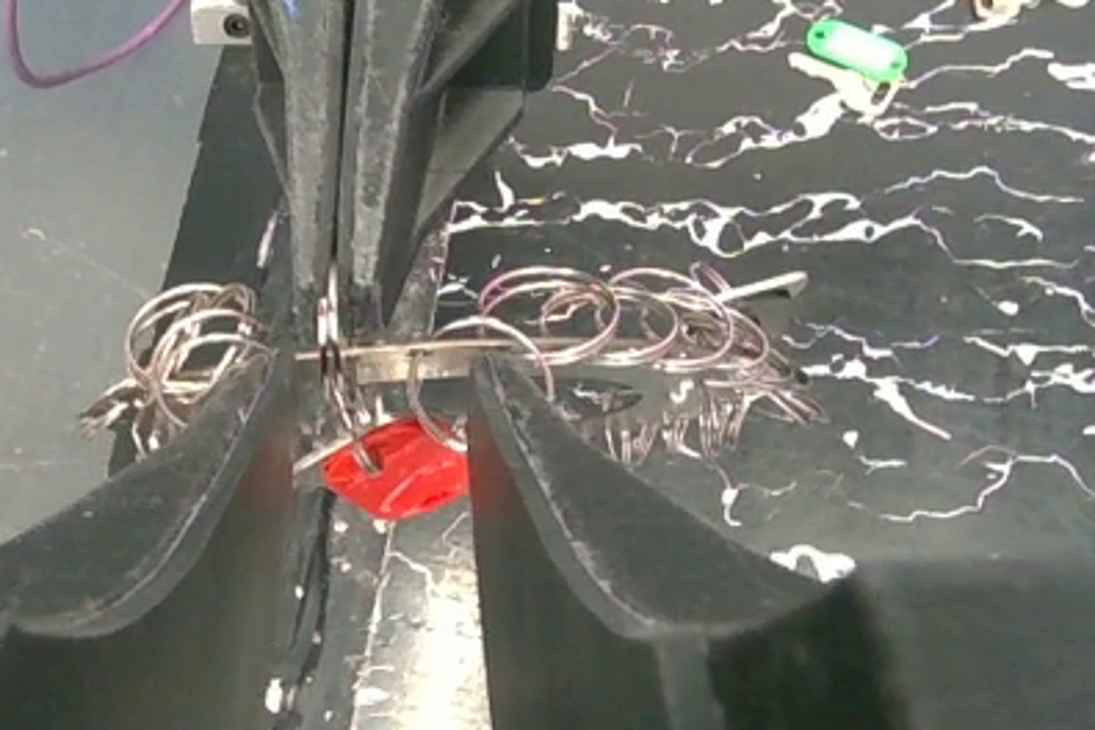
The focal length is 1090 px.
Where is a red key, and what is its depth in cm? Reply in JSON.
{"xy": [424, 474], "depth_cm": 16.5}
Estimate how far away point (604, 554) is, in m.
0.080
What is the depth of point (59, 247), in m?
0.621
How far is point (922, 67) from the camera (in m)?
0.524
